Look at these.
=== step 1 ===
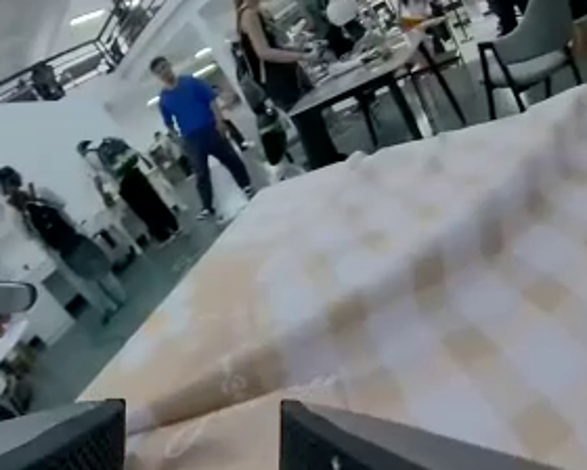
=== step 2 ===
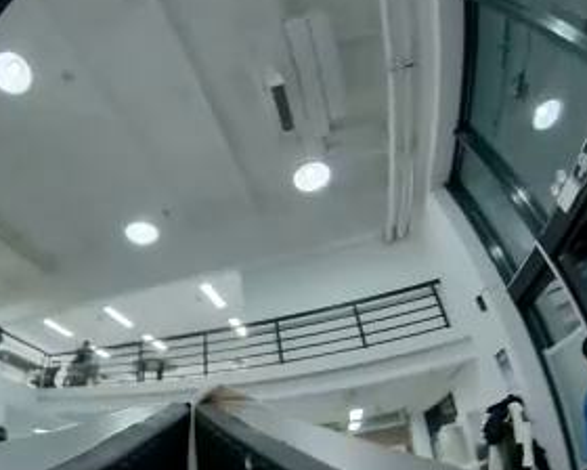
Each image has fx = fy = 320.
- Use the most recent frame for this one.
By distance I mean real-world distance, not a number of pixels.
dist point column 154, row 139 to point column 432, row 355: 17.1 ft
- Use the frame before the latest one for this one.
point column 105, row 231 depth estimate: 11.2 ft
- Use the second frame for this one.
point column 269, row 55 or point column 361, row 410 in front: Point column 269, row 55
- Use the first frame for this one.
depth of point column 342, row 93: 4.5 ft
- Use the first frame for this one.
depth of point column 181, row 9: 13.1 ft
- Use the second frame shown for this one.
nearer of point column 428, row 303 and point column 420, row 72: Point column 420, row 72
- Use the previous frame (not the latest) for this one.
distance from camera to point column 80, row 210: 10.7 ft
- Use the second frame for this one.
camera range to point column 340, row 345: 15.8 ft
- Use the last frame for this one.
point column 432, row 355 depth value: 14.1 ft
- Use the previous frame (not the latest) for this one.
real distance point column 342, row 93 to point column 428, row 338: 4.4 ft
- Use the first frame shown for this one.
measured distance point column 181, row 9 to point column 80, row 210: 11.0 ft
